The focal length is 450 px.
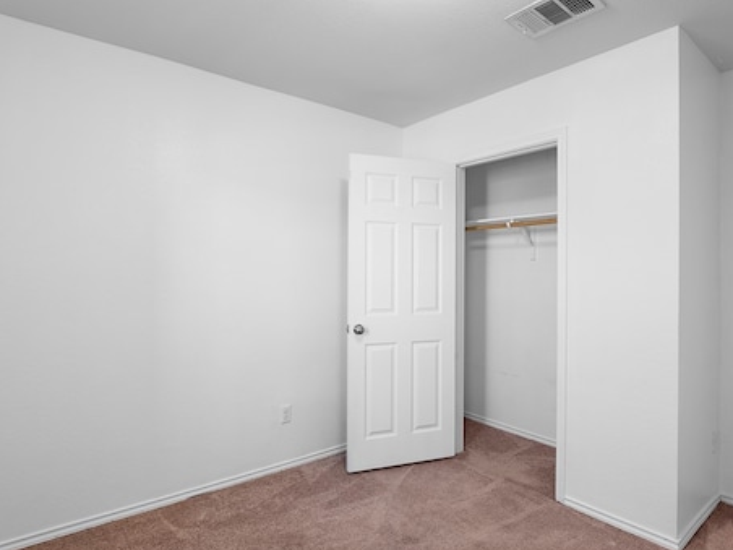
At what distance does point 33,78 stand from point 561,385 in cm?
313

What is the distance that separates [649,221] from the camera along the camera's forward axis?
2.17 meters

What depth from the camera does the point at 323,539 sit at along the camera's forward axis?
2.13m

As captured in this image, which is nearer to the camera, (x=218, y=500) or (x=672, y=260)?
(x=672, y=260)

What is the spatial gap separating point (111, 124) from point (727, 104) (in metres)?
3.39

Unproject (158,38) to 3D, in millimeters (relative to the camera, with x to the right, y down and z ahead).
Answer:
(-1048, -1193, 2401)

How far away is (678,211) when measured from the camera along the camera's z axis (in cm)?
207

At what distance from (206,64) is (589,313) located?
2567 mm

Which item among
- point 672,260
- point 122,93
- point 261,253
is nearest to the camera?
point 672,260

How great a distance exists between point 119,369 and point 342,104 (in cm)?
220

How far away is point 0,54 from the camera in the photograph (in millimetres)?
2195

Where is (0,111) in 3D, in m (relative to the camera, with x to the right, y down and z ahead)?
(-1.66, -0.74, 2.18)

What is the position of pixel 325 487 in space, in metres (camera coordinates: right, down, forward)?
(-0.25, 1.29, 2.69)

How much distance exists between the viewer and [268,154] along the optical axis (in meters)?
3.00

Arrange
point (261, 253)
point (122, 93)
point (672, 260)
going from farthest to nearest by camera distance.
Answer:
point (261, 253), point (122, 93), point (672, 260)

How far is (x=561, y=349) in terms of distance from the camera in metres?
2.52

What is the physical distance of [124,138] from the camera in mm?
2486

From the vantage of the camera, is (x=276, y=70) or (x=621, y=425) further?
(x=276, y=70)

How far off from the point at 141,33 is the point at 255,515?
8.31 ft

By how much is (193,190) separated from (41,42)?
922 millimetres

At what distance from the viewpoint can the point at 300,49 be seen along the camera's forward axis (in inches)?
97.4

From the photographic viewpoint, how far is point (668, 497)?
2.03 m

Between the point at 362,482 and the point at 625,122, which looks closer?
the point at 625,122
